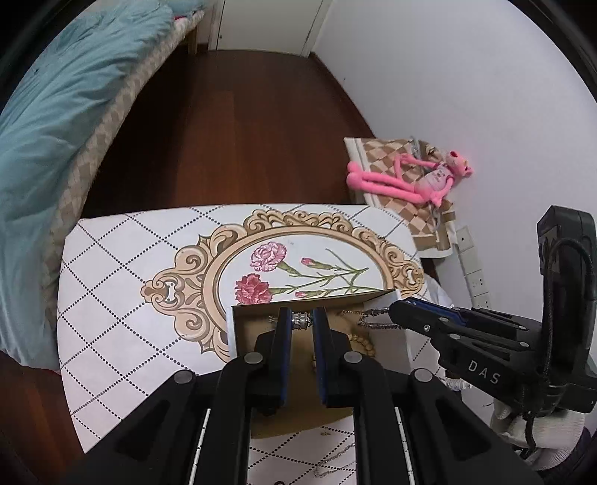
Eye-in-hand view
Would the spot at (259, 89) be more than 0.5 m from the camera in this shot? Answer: Yep.
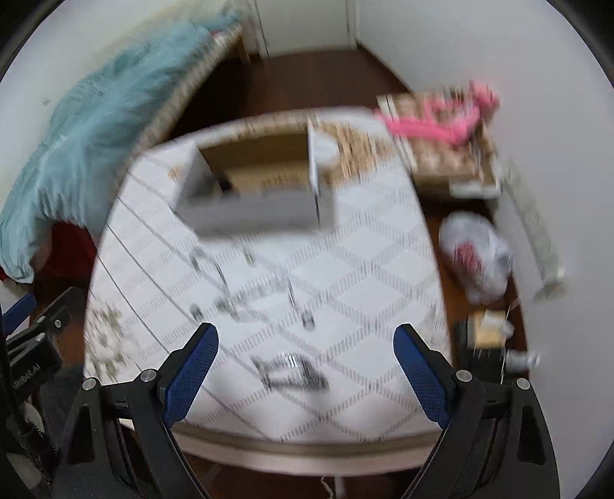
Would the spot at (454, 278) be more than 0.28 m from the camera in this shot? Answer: Yep.
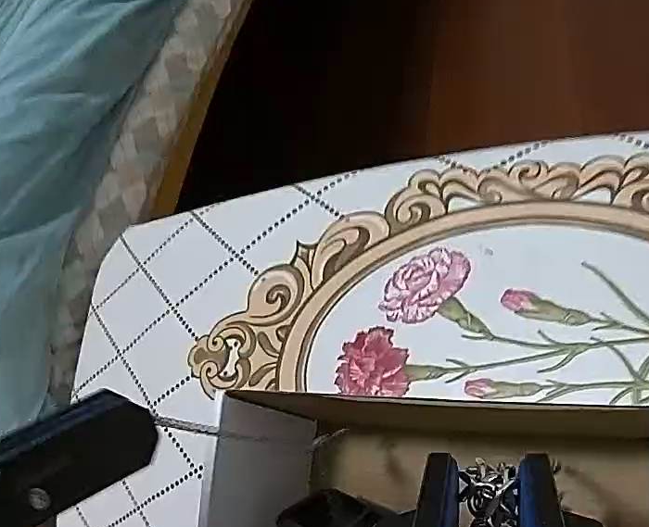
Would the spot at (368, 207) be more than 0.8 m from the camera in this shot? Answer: Nope.
